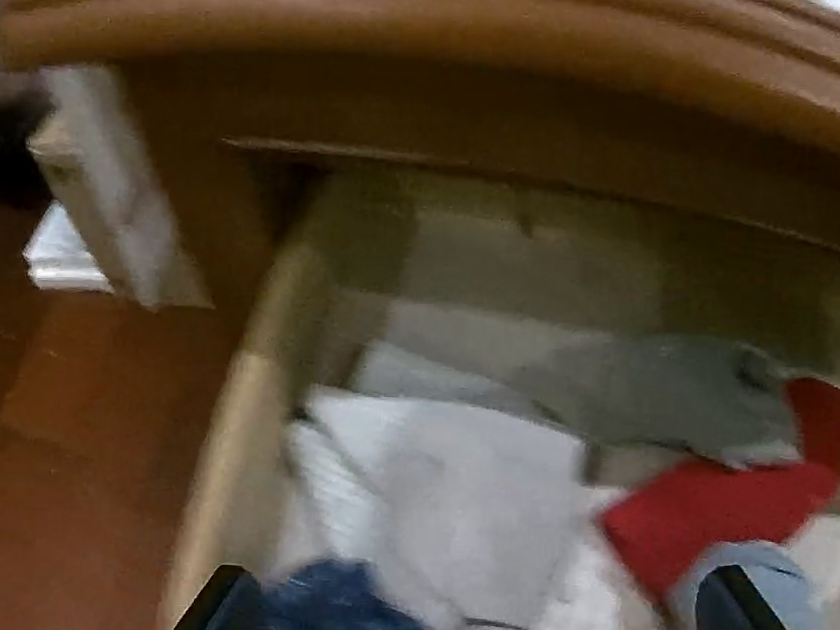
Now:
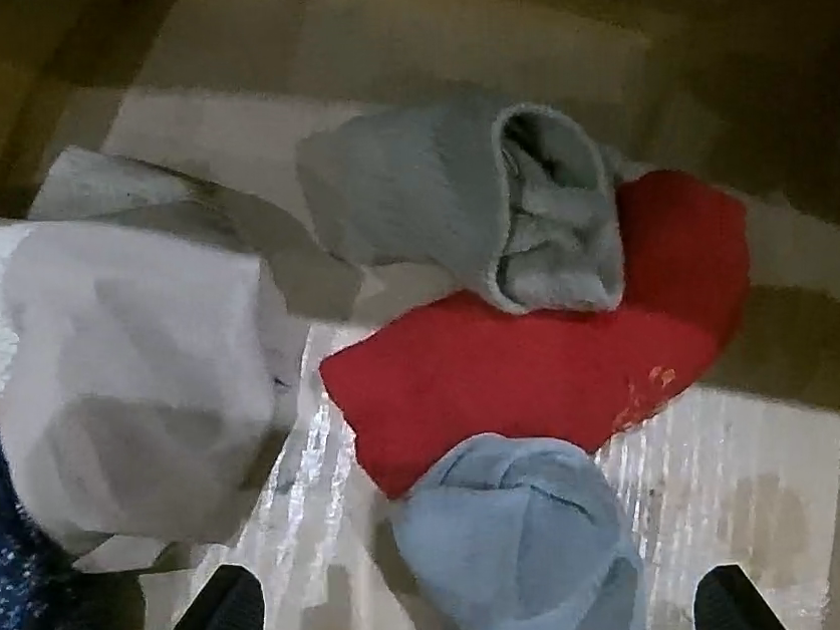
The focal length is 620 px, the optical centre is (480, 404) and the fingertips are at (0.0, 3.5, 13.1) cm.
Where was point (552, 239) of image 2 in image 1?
[763, 424]
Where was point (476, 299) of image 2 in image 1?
[711, 462]
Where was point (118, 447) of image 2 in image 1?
[498, 563]
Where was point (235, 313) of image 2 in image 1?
[565, 473]
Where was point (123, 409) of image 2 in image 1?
[503, 537]
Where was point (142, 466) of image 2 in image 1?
[510, 577]
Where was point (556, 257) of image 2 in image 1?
[765, 435]
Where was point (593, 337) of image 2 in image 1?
[780, 481]
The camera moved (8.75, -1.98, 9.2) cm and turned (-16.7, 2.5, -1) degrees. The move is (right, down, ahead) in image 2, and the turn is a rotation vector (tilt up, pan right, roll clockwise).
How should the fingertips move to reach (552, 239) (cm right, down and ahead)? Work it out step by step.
In image 1: (763, 424)
Lens distortion: too large to triangulate
Estimated depth: about 13.9 cm
Right of the camera = (x - centre x) * depth / focal length = (552 - 480) * 13.9 / 620 = 1.6 cm
Down from the camera = (y - centre y) * depth / focal length = (239 - 404) * 13.9 / 620 = -3.7 cm
Offset = (right, down, depth) - fingertips = (1.6, -3.7, 13.9) - (0.0, 3.5, 13.1) = (1.6, -7.2, 0.8) cm
Is that point where the fingertips would close? no
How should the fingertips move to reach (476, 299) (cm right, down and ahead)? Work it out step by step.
In image 1: (711, 462)
Lens distortion: too large to triangulate
Estimated depth: about 15.8 cm
Right of the camera = (x - centre x) * depth / focal length = (476 - 480) * 15.8 / 620 = -0.1 cm
Down from the camera = (y - centre y) * depth / focal length = (299 - 404) * 15.8 / 620 = -2.7 cm
Offset = (right, down, depth) - fingertips = (-0.1, -2.7, 15.8) - (0.0, 3.5, 13.1) = (-0.1, -6.2, 2.7) cm
Is that point where the fingertips would close? no
